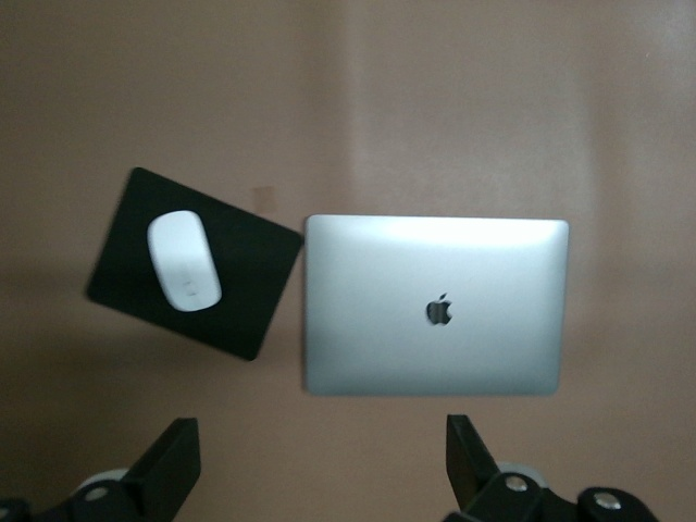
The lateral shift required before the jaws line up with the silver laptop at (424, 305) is 9 centimeters to the right.
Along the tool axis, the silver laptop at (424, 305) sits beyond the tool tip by 32 centimeters.
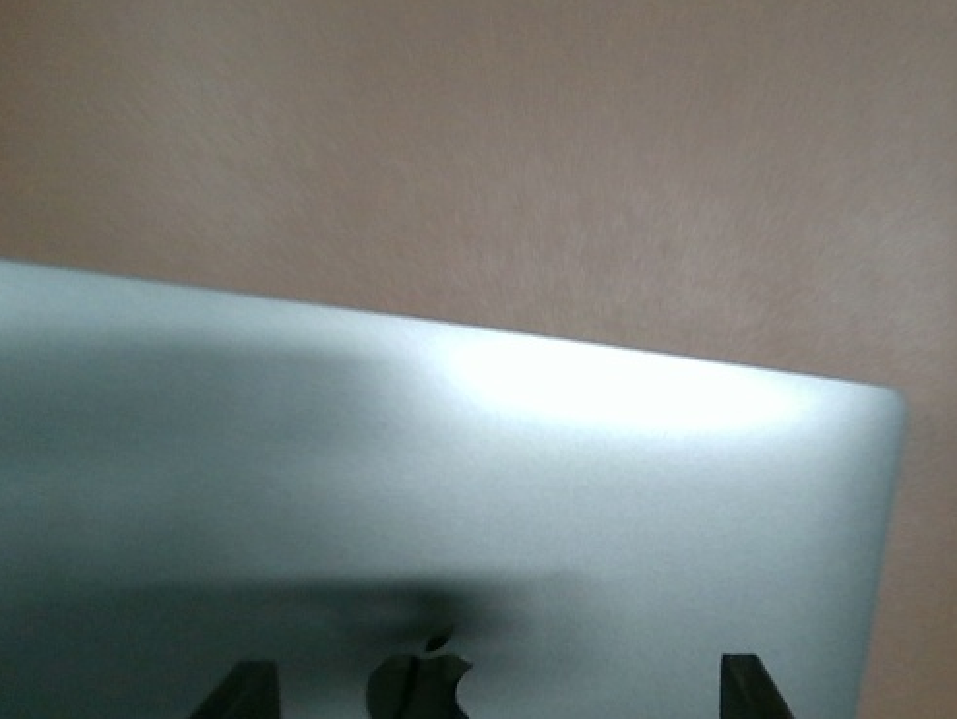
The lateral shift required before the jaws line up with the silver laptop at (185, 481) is 9 centimeters to the left.
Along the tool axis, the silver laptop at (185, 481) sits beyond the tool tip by 4 centimeters.
